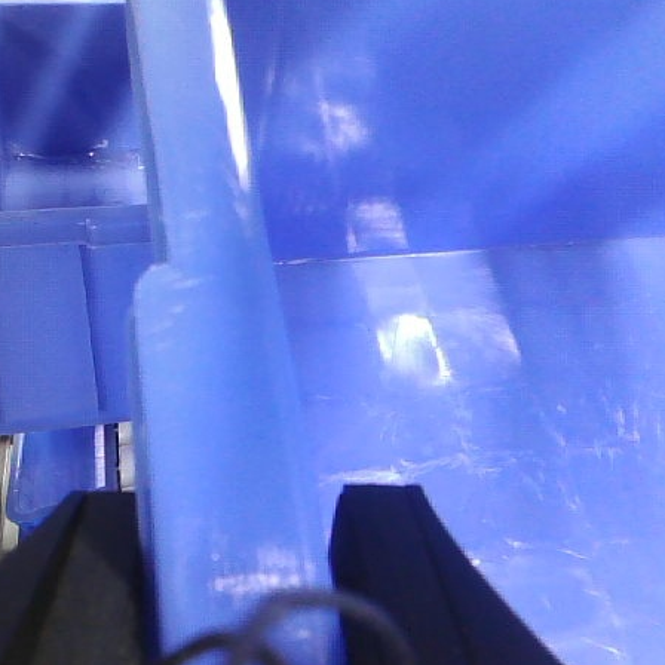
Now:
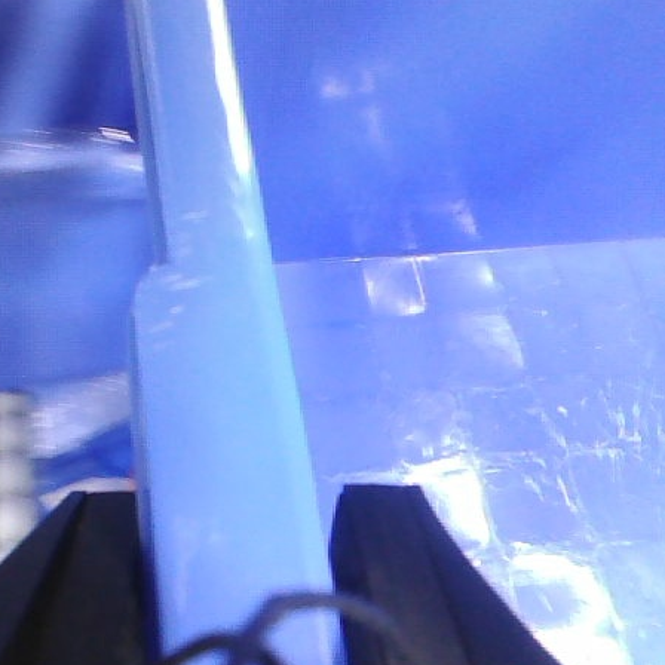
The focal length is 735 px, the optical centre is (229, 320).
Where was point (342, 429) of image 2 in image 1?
[339, 431]
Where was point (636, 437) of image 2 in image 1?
[634, 435]
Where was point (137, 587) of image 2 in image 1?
on the gripper
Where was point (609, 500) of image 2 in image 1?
[608, 503]
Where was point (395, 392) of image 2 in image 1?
[393, 394]
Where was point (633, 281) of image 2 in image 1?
[632, 282]
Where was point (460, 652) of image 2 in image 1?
on the gripper
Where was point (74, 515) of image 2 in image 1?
on the gripper
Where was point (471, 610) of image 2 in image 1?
on the gripper
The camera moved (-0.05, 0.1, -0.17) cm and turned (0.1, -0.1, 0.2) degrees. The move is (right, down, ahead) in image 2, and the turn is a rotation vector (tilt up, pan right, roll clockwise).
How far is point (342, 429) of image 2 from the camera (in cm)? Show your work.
In image 1: (339, 431)
Lens distortion: small
Without the rotation = (339, 431) rotated by (-0.1, 0.1, -0.2) degrees = (341, 432)
Parallax in y = 432 - 429 = 3 px, too small to triangulate
Depth by eye ≈ 29.1 cm
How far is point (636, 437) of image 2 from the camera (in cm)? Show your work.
In image 1: (634, 435)
Lens distortion: small
Without the rotation = (634, 435) rotated by (-0.1, 0.1, -0.2) degrees = (636, 435)
Parallax in y = 435 - 437 = -2 px, too small to triangulate
Depth by eye ≈ 30.2 cm
